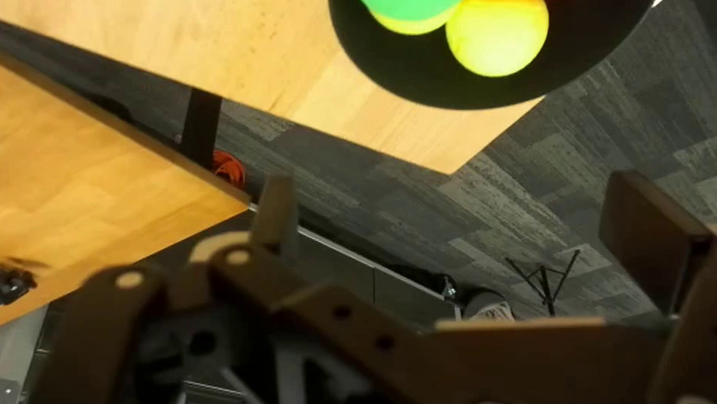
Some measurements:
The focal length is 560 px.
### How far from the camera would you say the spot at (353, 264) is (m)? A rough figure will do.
~2.31 metres

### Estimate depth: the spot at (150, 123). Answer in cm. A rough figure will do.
~176 centimetres

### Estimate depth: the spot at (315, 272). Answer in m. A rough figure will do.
~2.16 metres

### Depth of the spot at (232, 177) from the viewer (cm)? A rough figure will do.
~196 centimetres

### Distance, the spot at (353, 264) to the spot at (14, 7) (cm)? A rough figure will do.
~199 centimetres

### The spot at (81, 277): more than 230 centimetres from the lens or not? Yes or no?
no

